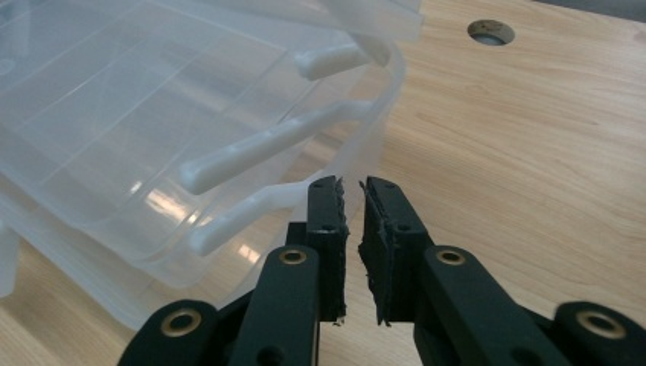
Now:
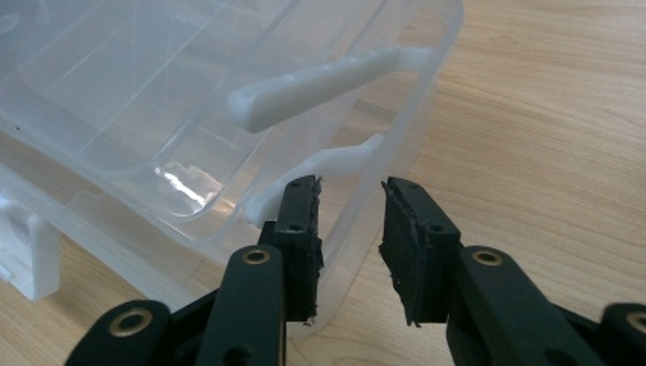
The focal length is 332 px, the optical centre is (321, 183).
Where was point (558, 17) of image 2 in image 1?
[524, 74]
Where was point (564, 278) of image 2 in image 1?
hidden
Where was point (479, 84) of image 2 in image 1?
[451, 126]
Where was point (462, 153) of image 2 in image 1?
[430, 186]
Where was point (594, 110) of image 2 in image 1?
[547, 159]
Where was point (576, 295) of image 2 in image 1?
hidden
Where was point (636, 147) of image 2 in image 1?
[578, 195]
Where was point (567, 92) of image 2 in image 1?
[526, 141]
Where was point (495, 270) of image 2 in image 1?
on the gripper
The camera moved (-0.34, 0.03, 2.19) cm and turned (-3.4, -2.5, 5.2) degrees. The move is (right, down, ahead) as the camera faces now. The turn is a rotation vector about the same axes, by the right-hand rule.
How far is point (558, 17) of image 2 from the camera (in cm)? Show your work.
Same point in image 1: (524, 74)
Lens distortion: small
Corrected for the turn = (524, 74) rotated by (3.4, 2.5, -5.2) degrees = (537, 29)
Shift in x = 537 − 558 = -21 px
Pixels from centre = 537 − 321 = 216 px
Depth = (focal length × move right − pixels from centre × move ahead) ÷ shift = (332 × (-0.34) − 216 × 2.19) ÷ (-21) = (-112.88 − 473.04) ÷ (-21) = -585.92 ÷ (-21) = 27.9 cm
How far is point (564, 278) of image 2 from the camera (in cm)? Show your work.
Same point in image 1: hidden, so can't triangulate
Depth by eye ≈ 18.2 cm
